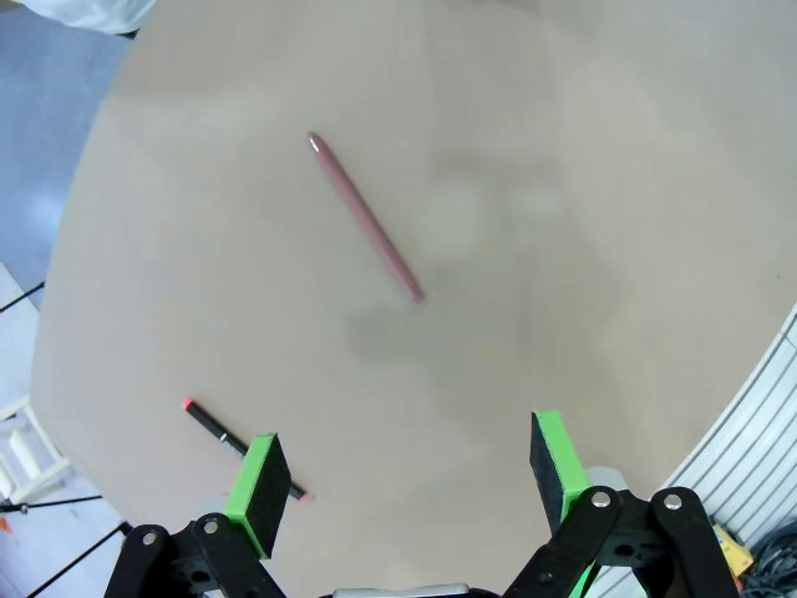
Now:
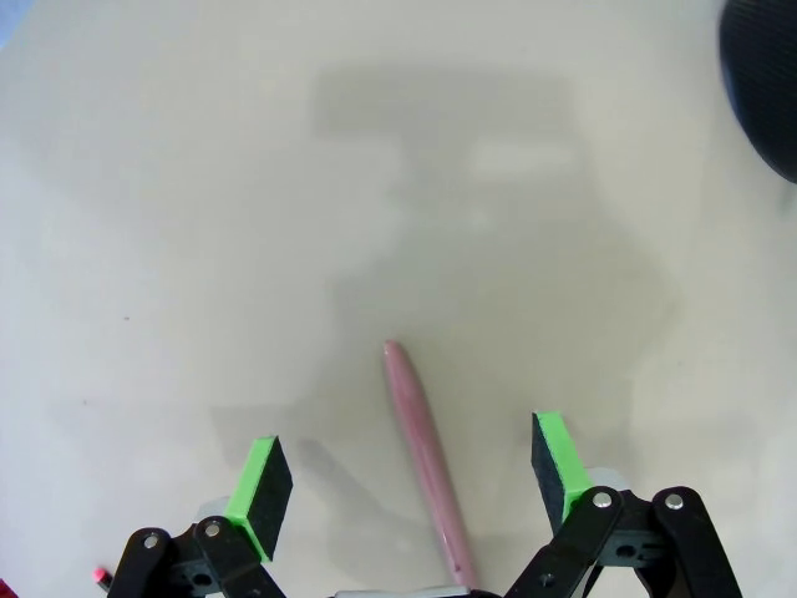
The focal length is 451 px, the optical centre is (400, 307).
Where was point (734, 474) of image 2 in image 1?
[543, 143]
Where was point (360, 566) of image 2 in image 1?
[339, 284]
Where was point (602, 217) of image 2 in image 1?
[379, 49]
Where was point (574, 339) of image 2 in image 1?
[389, 100]
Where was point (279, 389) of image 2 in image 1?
[272, 182]
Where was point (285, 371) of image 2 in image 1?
[273, 171]
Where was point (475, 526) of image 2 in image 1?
[388, 223]
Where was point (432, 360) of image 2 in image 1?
[331, 136]
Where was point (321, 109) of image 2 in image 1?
[262, 62]
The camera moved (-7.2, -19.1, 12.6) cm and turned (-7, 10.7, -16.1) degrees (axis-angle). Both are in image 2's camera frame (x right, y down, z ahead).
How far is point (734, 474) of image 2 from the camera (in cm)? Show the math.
In image 1: (543, 143)
Lens distortion: too large to triangulate
Estimated depth ≈ 15.0 cm
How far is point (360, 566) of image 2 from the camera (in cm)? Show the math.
In image 1: (339, 284)
Lens distortion: too large to triangulate
Estimated depth ≈ 18.0 cm
